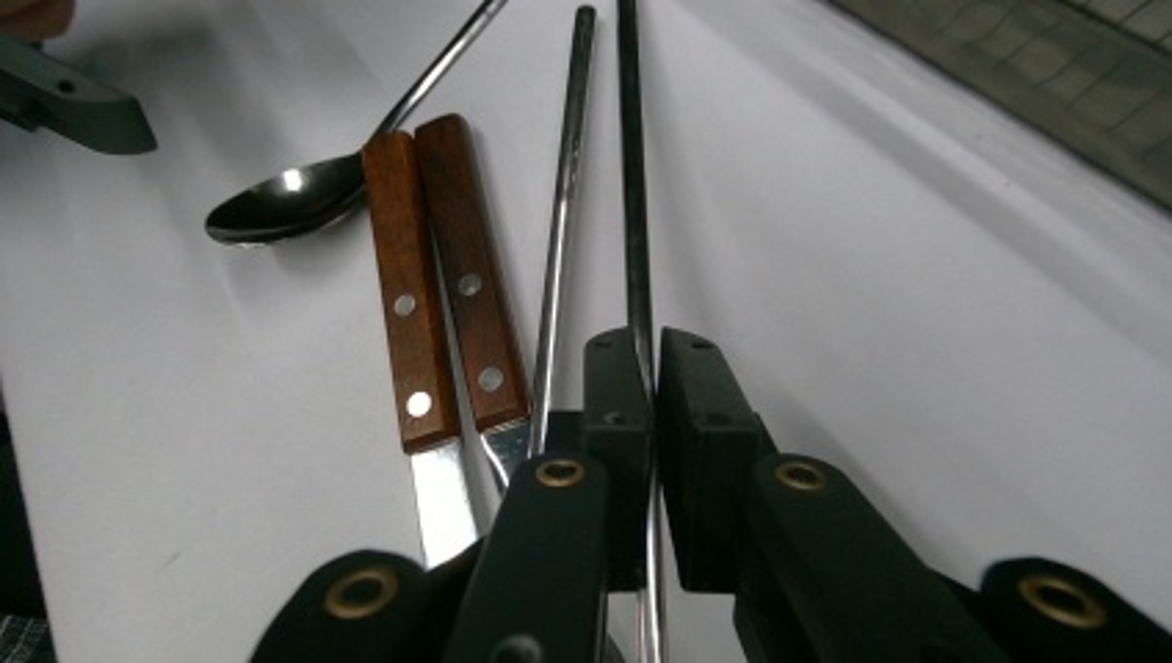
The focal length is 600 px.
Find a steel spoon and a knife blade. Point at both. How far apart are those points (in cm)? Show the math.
Steel spoon: pixel (302, 200), depth ≈ 17.2 cm
Knife blade: pixel (413, 299), depth ≈ 15.3 cm
Gap across the image ≈ 4.8 cm
Depth gap = 17.2 - 15.3 = 1.9 cm
Distance = √(gap across the image² + depth gap²) = √(4.8² + 1.9²) = 5.2 cm
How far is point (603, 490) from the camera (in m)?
0.06
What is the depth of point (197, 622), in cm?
14.0
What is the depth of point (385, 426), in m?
0.15
